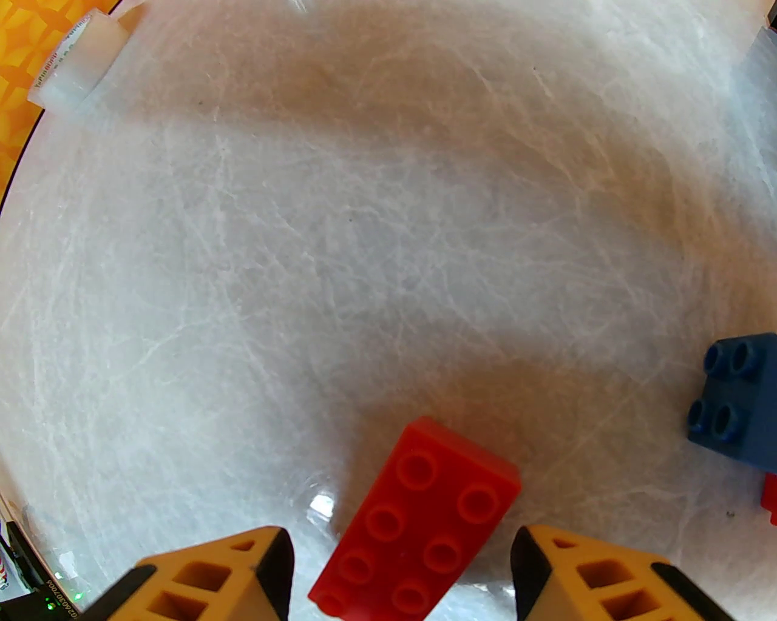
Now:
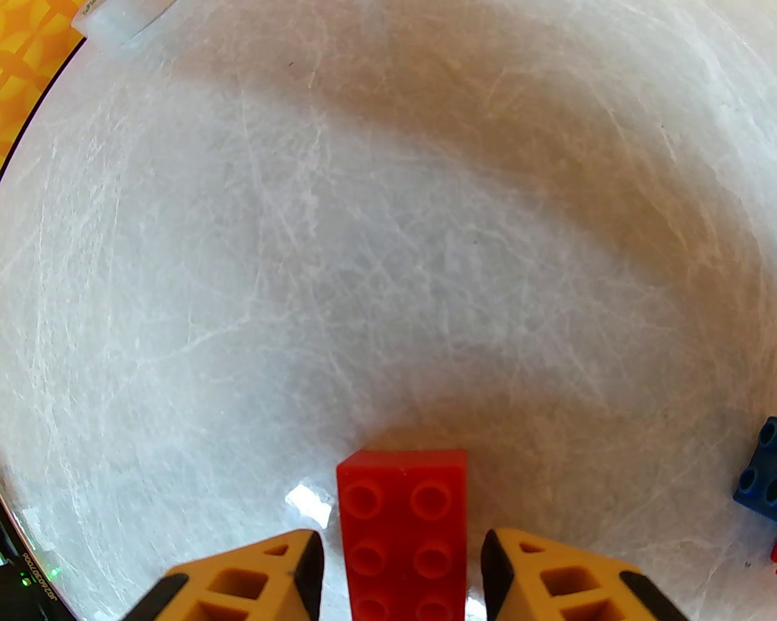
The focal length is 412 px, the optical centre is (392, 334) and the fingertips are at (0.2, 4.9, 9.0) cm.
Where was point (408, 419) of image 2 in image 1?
[311, 390]
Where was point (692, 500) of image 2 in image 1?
[632, 445]
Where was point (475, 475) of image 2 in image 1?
[378, 435]
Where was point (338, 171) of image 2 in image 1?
[238, 187]
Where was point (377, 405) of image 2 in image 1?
[285, 381]
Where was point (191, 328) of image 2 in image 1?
[144, 343]
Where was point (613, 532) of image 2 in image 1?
[539, 485]
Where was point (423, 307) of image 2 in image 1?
[312, 287]
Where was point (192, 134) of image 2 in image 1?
[132, 180]
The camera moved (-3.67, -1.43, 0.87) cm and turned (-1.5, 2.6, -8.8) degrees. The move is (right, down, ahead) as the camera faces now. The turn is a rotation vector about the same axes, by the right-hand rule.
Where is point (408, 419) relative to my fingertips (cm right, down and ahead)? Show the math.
In image 1: (311, 390)
Lens distortion: small
Without the rotation = (311, 390) rotated by (1.5, -2.6, 8.8) degrees = (285, 365)
Shift in x = 285 - 408 = -123 px
Pixels from centre = 285 - 392 = -107 px
Depth = (focal length × move right - pixels from centre × move ahead) / shift = (412 × (-3.67) - (-107) × 0.87) / (-123) = (-1512.04 - (-93.09)) / (-123) = -1418.95 / (-123) = 11.5 cm
Right of the camera = (x - centre x) × depth / focal length = (408 - 392) × 11.5 / 412 = 0.4 cm
Down from the camera = (y - centre y) × depth / focal length = (419 - 334) × 11.5 / 412 = 2.4 cm
Offset = (right, down, depth) - fingertips = (0.4, 2.4, 11.5) - (0.2, 4.9, 9.0) = (0.2, -2.5, 2.5) cm
Between the fingers? no
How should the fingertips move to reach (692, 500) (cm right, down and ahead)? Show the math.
In image 1: (632, 445)
Lens distortion: too large to triangulate
Depth ≈ 9.3 cm
Right of the camera ≈ 9.5 cm
Down from the camera ≈ 5.3 cm
Offset = (right, down, depth) - fingertips = (9.5, 5.3, 9.3) - (0.2, 4.9, 9.0) = (9.3, 0.4, 0.3) cm
Between the fingers? no
